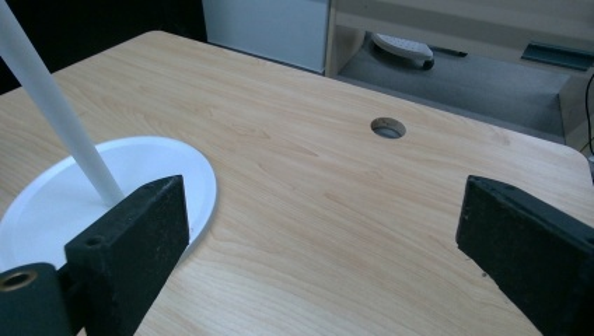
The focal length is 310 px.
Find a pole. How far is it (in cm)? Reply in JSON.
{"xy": [55, 111], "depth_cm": 22.9}
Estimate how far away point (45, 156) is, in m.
0.374
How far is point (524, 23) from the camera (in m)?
1.067
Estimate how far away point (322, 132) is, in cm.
42.0
